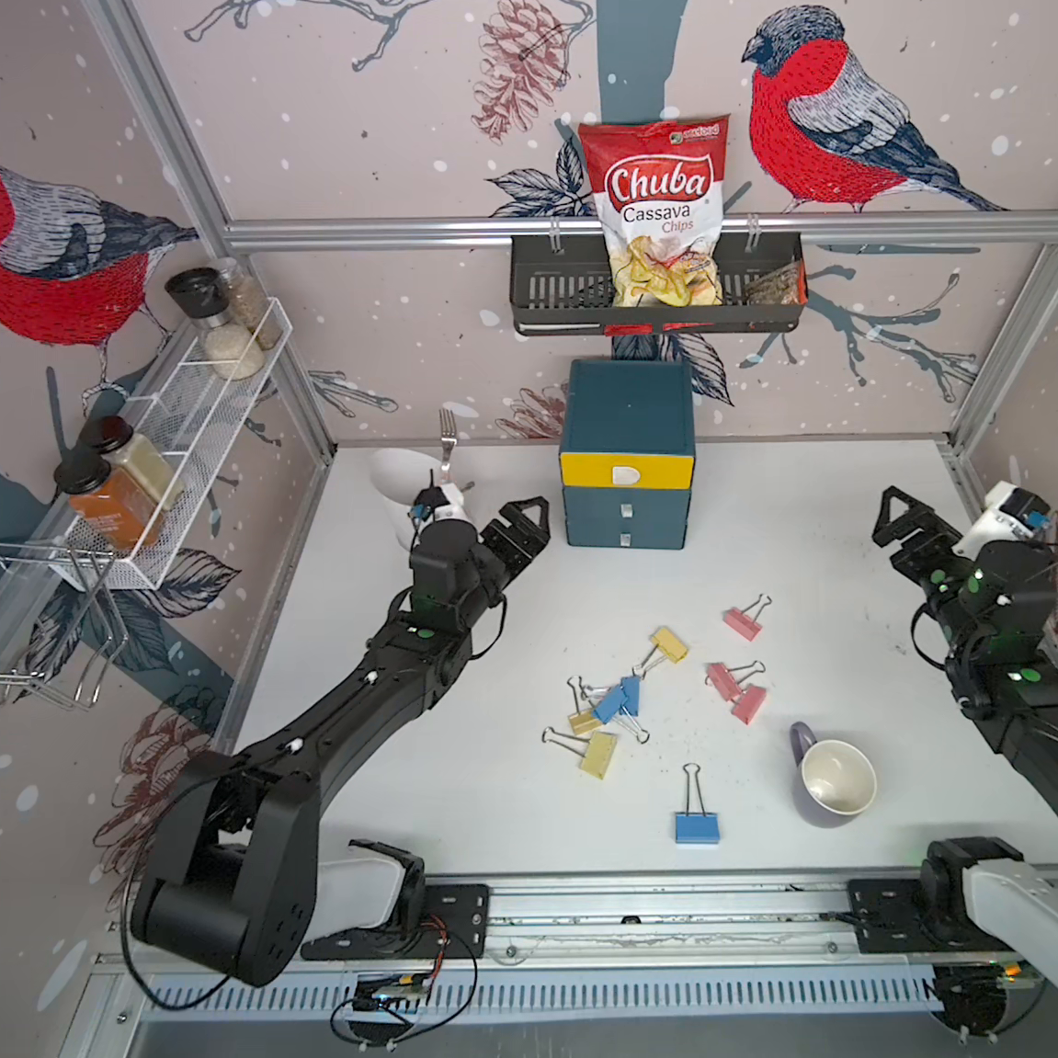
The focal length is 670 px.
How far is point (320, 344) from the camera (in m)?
1.114
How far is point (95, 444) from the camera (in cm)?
65.4
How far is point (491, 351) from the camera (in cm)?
113.7
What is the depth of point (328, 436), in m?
1.253
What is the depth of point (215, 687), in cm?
95.2
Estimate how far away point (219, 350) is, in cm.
84.2
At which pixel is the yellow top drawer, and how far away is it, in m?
(574, 470), 0.932 m
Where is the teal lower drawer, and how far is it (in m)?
(599, 516), 0.985 m
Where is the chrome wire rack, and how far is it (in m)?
(94, 695), 0.645 m
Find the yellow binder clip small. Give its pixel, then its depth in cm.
(583, 718), 89.5 cm
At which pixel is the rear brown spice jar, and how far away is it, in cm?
(247, 301), 86.1 cm
